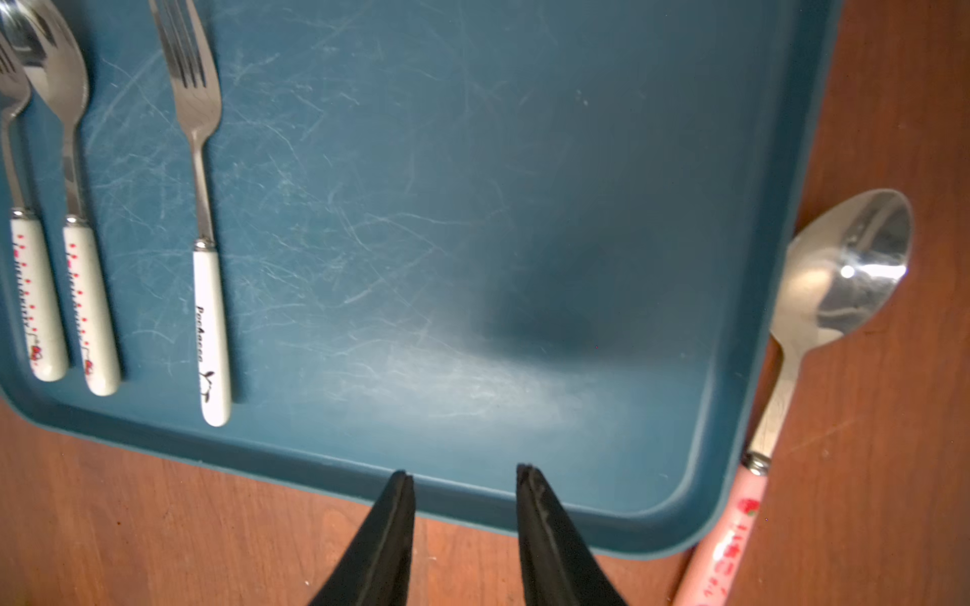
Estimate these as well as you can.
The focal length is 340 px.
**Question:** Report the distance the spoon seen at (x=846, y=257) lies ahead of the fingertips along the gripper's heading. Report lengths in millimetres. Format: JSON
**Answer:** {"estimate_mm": 40}

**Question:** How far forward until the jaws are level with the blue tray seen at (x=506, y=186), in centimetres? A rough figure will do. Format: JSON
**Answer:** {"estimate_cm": 8}

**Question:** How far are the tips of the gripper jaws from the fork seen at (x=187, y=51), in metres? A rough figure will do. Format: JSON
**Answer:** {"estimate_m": 0.20}

